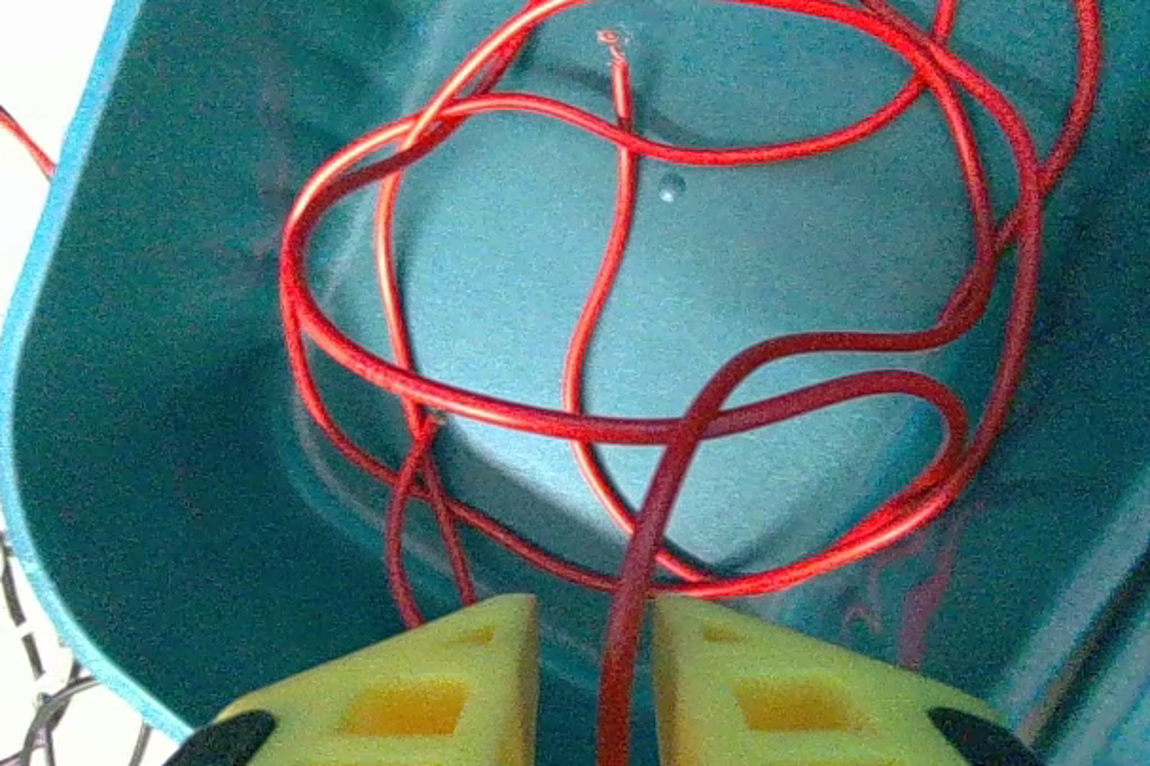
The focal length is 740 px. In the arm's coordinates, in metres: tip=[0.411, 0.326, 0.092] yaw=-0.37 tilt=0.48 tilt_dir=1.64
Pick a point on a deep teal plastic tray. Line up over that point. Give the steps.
Deep teal plastic tray: pixel (196, 539)
Spot straight below the gripper: (666, 505)
Error right in the picture ≈ -0.093 m
Error up in the picture ≈ -0.005 m
Picture right, in the arm's axes = (cos(yaw), sin(yaw)) = (cos(-0.37), sin(-0.37)) = (0.932, -0.362)
Picture up, in the arm's axes = (-sin(yaw), cos(yaw)) = (0.362, 0.932)
Move = error right * picture right + error up * picture up = -0.093 * (0.932, -0.362) + (-0.005) * (0.362, 0.932) = (-0.088, 0.029) m
New position = tip + move = (0.411, 0.326) + (-0.088, 0.029) = (0.323, 0.355) m
Distance to move = sqrt((-0.088)^2 + 0.029^2) = 0.093 m
Lined up already (within 0.02 m)? 0.093 >= 0.02, so no
